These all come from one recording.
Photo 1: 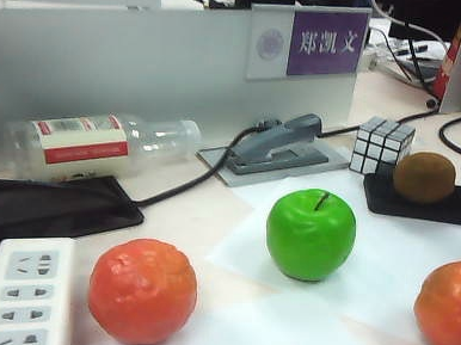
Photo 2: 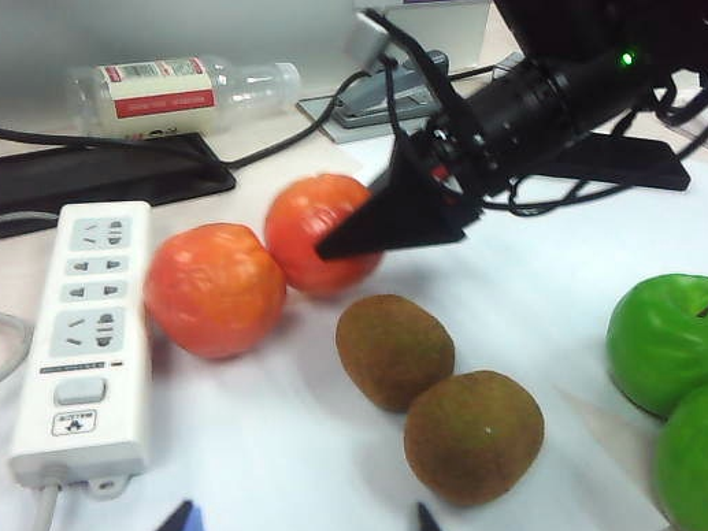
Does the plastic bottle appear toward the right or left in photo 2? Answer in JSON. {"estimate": "left"}
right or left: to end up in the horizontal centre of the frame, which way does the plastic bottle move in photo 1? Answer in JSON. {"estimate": "right"}
